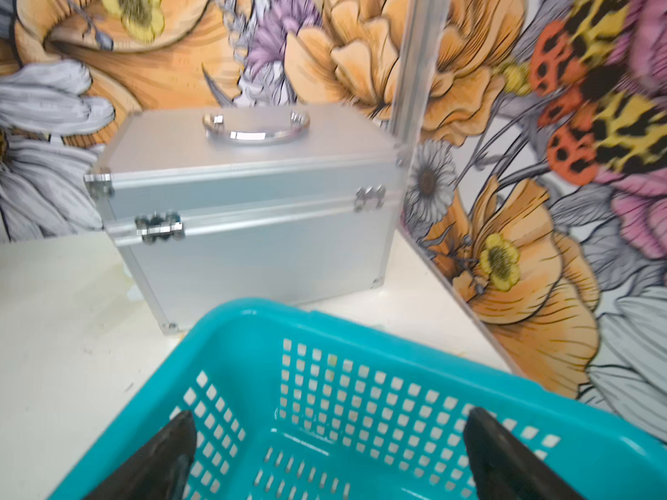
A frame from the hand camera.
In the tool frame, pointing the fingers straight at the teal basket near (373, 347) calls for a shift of 3 cm right and 4 cm down.
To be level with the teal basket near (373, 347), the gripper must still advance 7 cm.
